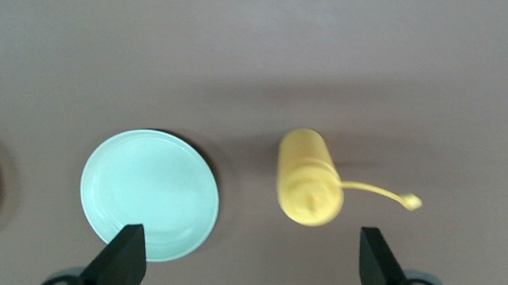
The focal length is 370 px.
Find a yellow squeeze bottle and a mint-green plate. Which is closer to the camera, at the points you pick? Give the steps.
Yellow squeeze bottle: at (310, 186), depth ≈ 35.3 cm
Mint-green plate: at (146, 177), depth ≈ 53.2 cm
Compare the depths: 35.3 < 53.2
Closer to the camera: yellow squeeze bottle
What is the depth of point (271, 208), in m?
0.54
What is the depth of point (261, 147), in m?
0.53
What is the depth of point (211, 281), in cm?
56.3
